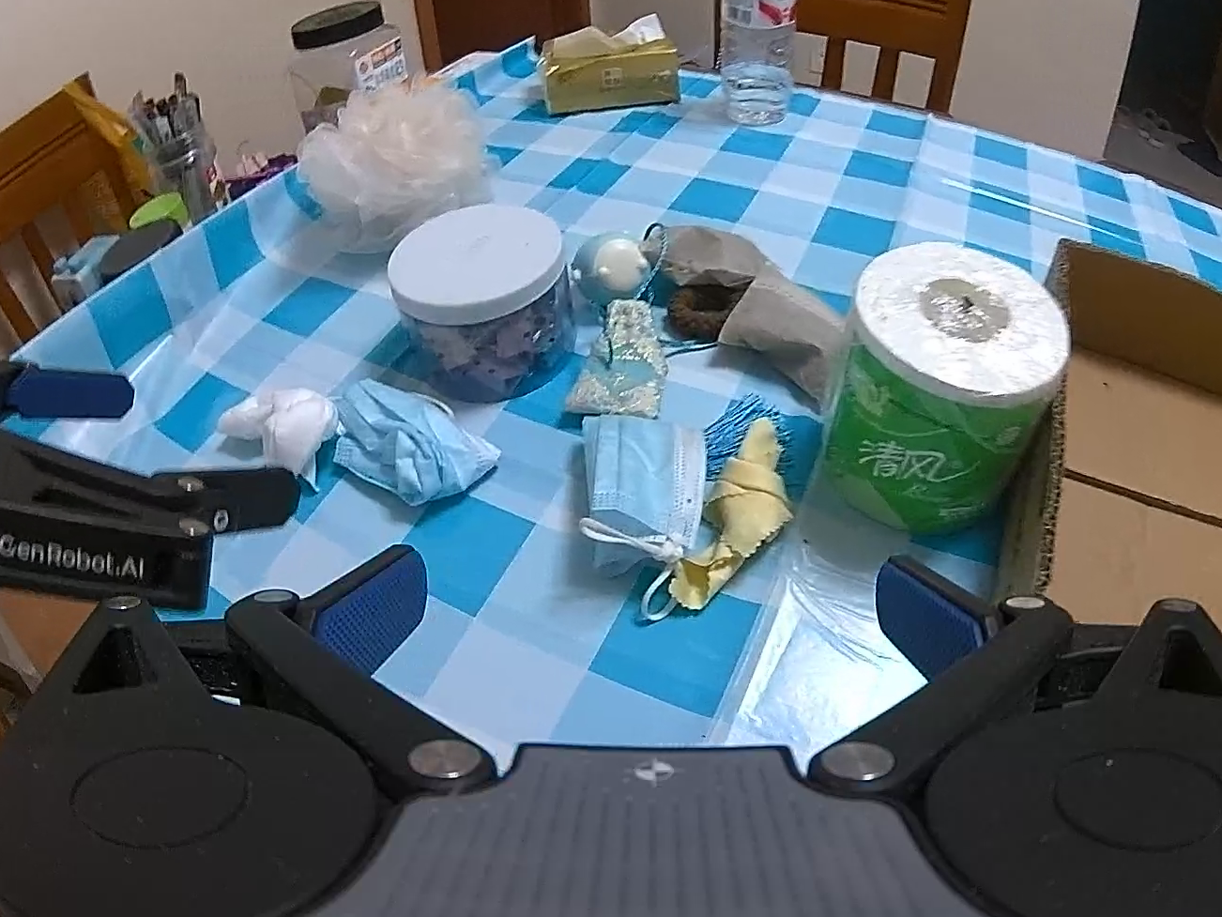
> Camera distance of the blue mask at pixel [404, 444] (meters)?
Looks like 0.313 meters.
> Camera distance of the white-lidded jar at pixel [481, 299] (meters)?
Looks like 0.329 meters.
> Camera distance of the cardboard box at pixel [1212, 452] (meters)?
Looks like 0.310 meters.
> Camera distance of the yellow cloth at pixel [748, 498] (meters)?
Looks like 0.298 meters.
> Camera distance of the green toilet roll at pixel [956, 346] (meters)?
Looks like 0.254 meters.
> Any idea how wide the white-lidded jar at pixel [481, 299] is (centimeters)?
About 8.8 centimeters, judging by the image.
